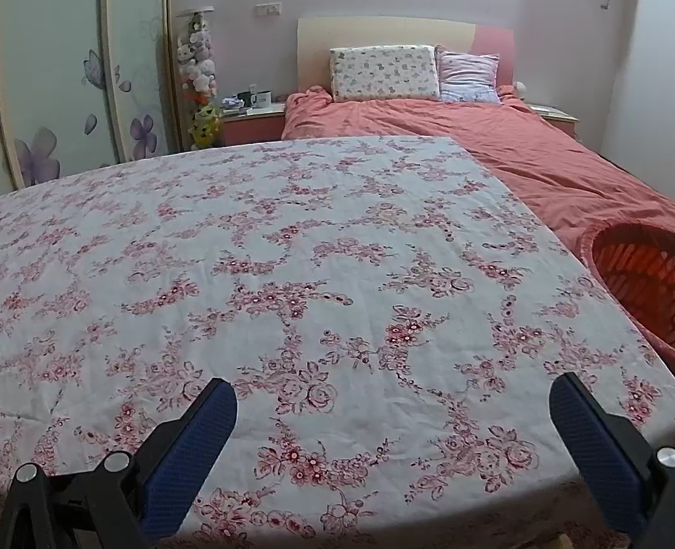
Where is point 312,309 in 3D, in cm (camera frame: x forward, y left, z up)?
(26.5, 1.8, -2.5)

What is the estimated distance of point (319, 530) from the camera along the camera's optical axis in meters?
0.144

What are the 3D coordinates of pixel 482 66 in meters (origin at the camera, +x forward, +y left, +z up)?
(2.110, -0.912, 1.387)

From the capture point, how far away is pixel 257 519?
0.484 ft

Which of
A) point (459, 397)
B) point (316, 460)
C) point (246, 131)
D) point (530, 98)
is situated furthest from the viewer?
point (530, 98)

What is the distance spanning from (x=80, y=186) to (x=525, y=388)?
2.213ft

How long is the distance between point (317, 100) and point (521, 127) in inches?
44.49

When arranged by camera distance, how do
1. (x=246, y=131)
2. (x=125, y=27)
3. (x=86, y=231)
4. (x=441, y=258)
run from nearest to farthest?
(x=441, y=258) < (x=86, y=231) < (x=125, y=27) < (x=246, y=131)

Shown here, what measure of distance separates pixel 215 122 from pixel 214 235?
2.221m

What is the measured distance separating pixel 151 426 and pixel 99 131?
69.66 inches

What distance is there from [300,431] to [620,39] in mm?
3600

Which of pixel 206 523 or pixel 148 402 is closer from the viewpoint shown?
pixel 206 523

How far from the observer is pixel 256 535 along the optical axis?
142 millimetres

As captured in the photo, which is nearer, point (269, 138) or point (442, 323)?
point (442, 323)

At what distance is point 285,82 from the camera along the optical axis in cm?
229.0

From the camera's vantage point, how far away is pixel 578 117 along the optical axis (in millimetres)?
2482

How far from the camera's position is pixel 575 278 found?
0.913 ft

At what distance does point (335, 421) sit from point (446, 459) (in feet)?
0.202

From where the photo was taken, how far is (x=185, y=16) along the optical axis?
187.8 cm

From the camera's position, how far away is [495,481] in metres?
0.154

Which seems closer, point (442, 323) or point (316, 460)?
point (316, 460)

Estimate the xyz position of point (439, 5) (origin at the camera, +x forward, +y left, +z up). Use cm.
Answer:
(201.5, -61.3, 181.0)

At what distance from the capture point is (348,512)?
0.150 m
